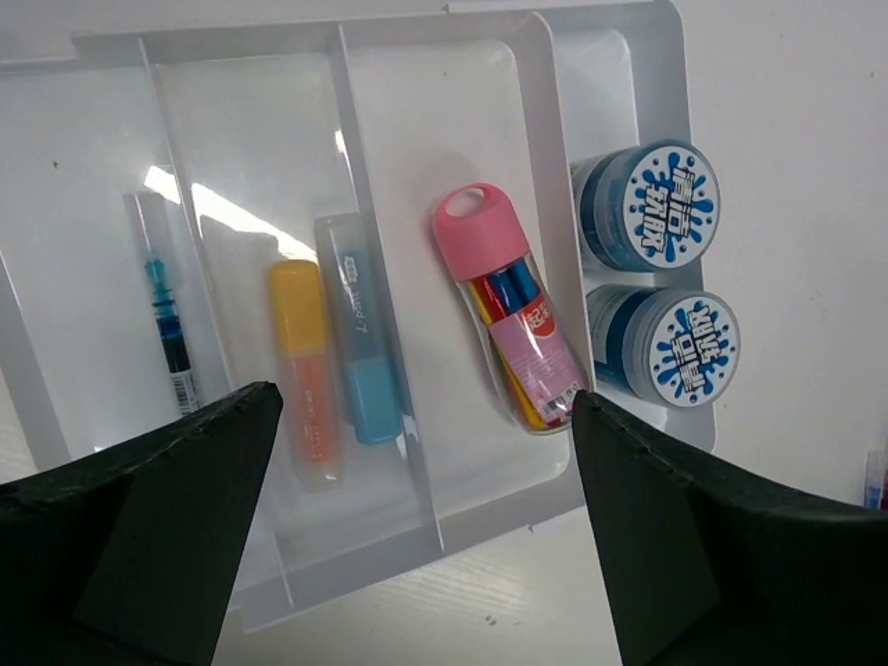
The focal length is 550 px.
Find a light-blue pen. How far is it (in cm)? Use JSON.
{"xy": [343, 253], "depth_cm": 26.6}
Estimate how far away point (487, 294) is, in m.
0.27
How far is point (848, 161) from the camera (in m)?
0.40
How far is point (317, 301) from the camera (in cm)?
26.2
